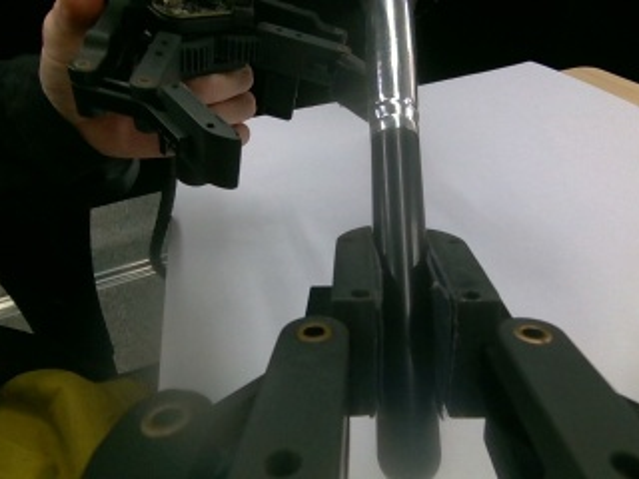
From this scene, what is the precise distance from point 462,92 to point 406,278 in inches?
20.27

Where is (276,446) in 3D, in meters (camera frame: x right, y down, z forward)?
(-0.005, 0.023, 0.048)

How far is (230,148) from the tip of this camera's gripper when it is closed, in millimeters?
74

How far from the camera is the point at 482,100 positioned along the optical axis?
19.83 inches

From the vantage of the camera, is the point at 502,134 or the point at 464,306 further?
the point at 502,134

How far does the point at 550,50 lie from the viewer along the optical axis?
0.967 meters

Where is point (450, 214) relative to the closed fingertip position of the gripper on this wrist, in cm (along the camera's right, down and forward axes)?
(8.7, -2.6, 23.2)

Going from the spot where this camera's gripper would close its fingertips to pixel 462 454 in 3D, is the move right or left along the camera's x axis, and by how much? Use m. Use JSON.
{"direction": "right", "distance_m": 0.048}

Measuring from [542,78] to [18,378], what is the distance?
0.626 meters

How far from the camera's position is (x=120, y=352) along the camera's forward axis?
3.765 ft

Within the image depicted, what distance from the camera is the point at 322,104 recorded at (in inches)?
22.04

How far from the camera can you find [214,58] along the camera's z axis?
0.727 ft

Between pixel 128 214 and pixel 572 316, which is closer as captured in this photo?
pixel 572 316

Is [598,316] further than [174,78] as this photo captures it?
Yes

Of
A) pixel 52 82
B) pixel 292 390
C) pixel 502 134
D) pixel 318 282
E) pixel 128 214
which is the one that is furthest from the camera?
pixel 128 214

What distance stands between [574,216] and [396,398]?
11.89 inches

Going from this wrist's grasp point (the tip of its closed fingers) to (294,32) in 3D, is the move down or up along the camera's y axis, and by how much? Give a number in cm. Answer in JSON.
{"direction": "up", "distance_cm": 11.0}

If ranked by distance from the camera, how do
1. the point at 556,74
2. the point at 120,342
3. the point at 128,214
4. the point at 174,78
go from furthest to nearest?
1. the point at 128,214
2. the point at 120,342
3. the point at 556,74
4. the point at 174,78

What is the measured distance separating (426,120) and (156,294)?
1041 mm

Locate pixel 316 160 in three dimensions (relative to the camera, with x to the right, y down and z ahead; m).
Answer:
(-0.002, -0.081, 0.447)

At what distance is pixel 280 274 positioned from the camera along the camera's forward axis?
320 mm

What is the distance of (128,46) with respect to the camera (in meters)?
0.195

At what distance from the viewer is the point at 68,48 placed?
0.228 metres

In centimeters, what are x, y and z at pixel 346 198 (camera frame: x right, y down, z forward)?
(2.5, -3.6, 38.2)

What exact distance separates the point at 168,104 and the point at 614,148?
1.317 feet

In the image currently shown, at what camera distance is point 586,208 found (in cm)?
32.3

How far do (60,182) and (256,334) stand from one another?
184 mm
